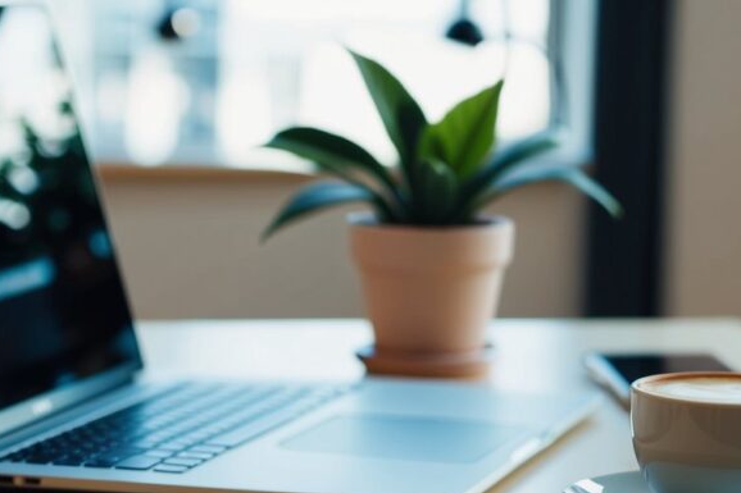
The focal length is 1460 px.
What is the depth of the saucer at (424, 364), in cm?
131.1
